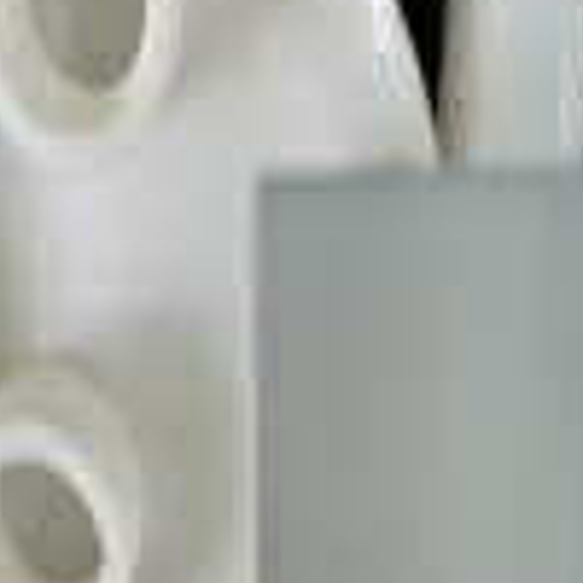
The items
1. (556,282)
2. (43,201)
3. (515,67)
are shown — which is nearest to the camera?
(556,282)

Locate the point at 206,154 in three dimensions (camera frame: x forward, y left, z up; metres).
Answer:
(0.174, 0.015, 0.014)

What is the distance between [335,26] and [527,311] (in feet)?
0.286

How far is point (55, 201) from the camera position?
0.174 meters

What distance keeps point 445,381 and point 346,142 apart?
86 mm

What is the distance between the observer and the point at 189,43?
0.562 feet

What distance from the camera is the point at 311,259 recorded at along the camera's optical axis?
3.38 inches

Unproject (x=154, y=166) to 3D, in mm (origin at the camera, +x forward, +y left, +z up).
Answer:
(174, 25, 13)

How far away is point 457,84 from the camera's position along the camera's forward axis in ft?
0.536

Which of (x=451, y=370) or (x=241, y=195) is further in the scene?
(x=241, y=195)

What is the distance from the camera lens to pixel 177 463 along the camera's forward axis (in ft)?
0.594

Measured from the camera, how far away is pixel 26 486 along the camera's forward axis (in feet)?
0.599

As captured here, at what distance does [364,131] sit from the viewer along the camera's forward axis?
6.73 inches

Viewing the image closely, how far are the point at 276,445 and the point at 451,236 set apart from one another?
0.020 m

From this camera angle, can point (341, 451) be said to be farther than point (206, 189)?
No

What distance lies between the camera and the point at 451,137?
166mm

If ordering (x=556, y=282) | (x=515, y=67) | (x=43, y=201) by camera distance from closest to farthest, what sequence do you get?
(x=556, y=282) → (x=515, y=67) → (x=43, y=201)

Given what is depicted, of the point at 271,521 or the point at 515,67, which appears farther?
the point at 515,67

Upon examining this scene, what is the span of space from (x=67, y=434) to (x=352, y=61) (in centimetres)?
6.2

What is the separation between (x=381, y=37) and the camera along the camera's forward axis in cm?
15.8

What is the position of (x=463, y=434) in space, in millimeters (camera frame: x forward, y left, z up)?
(89, -17, -8)

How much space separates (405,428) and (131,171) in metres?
0.096
